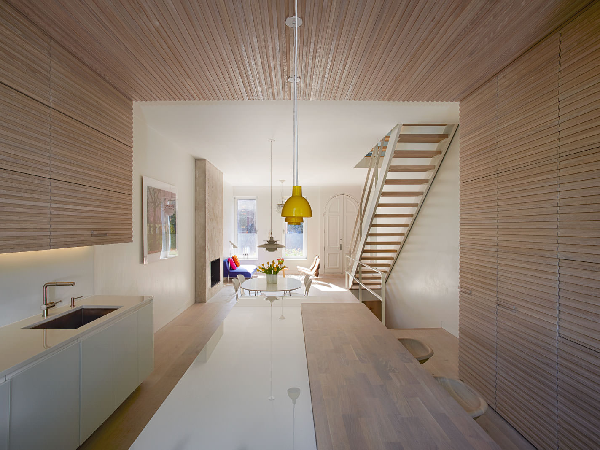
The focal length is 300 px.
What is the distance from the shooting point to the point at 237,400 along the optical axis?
110cm

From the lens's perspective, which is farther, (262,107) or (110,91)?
(262,107)

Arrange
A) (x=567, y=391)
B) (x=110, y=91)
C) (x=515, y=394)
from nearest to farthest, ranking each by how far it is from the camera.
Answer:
1. (x=567, y=391)
2. (x=515, y=394)
3. (x=110, y=91)

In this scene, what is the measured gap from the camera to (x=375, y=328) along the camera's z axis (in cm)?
191

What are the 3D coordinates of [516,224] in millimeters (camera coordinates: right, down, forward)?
(1504, -6, 2099)

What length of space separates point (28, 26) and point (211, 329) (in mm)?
3810

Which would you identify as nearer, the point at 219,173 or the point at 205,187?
the point at 205,187

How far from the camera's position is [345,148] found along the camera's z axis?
16.9ft

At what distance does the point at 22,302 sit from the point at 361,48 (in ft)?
9.64

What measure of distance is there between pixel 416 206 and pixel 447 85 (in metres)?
2.71

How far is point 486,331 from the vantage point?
2396 mm

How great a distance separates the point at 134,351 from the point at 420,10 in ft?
10.4

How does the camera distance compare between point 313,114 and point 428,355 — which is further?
point 313,114

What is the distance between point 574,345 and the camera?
1.70 metres

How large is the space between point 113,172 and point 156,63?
976 millimetres

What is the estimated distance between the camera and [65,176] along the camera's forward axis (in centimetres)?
199

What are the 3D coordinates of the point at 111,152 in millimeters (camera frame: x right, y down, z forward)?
(-1593, -614, 2513)

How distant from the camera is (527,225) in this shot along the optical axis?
2.01 m

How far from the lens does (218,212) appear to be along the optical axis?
6945 millimetres

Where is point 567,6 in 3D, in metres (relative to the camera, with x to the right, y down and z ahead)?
(1.42, -1.16, 1.61)

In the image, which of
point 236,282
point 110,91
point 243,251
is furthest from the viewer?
point 243,251

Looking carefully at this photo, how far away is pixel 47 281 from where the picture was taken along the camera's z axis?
2292 millimetres

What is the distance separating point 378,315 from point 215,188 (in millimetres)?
4445
